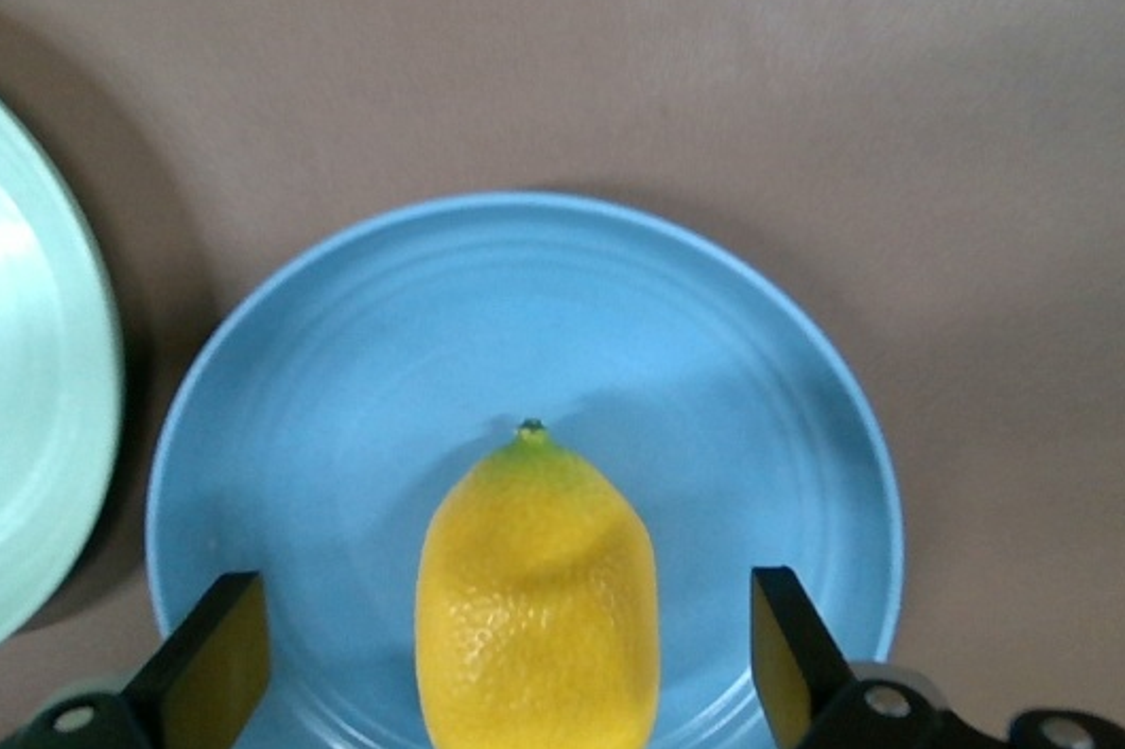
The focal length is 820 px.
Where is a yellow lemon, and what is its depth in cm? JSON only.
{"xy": [535, 639], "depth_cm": 17.7}
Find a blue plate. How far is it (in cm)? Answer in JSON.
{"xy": [625, 321], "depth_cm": 21.7}
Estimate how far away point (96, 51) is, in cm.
22.1
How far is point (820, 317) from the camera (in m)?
0.227
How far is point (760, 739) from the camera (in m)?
0.227
